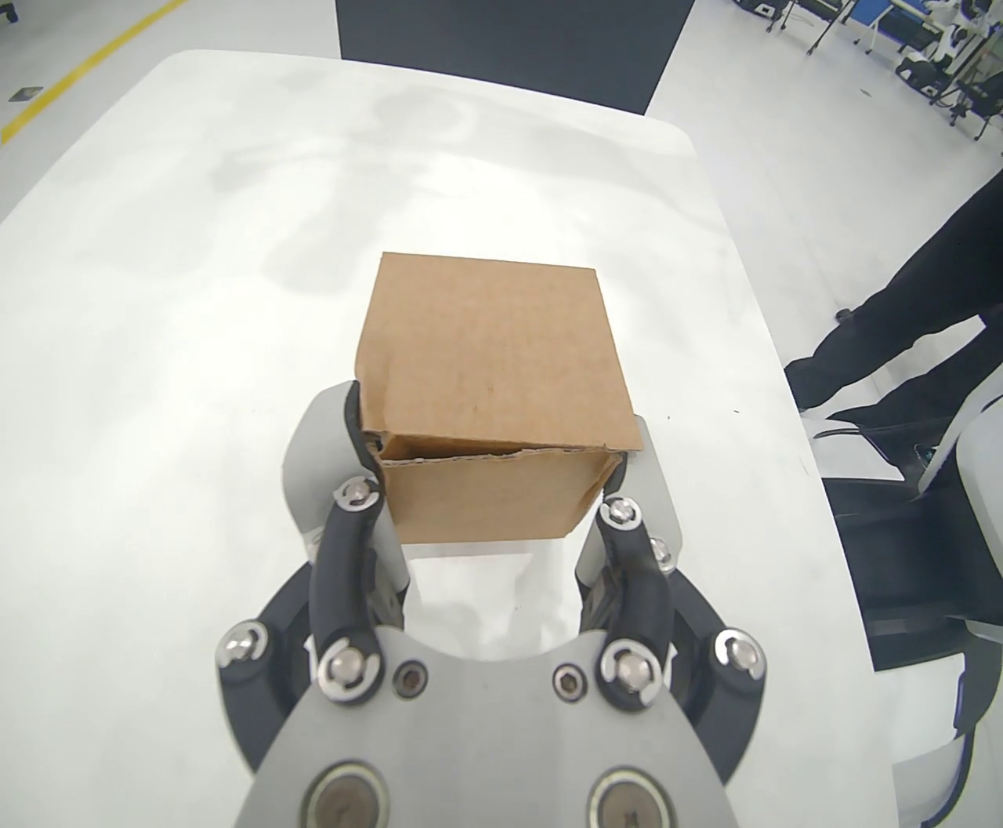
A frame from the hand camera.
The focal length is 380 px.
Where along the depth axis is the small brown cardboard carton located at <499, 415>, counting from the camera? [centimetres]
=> 10.4 cm
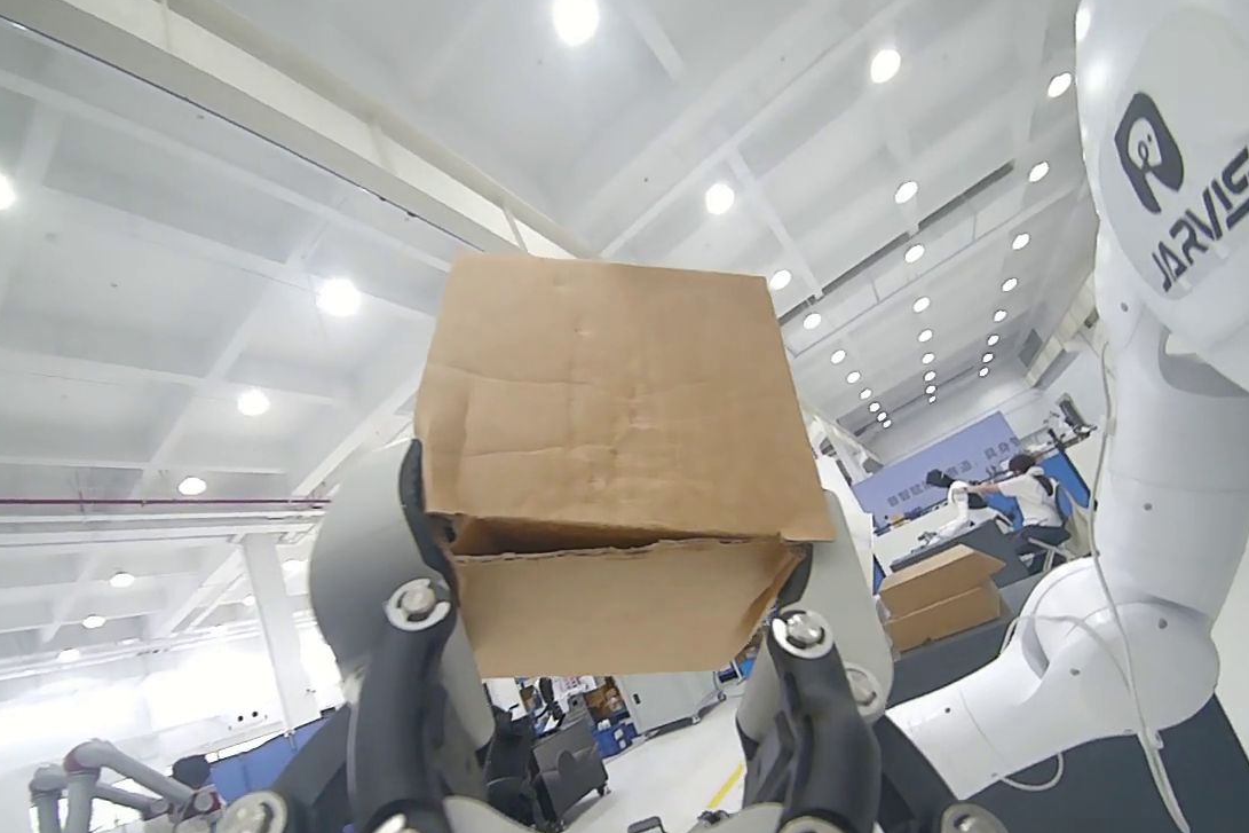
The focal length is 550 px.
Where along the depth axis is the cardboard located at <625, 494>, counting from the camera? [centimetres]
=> 10.4 cm
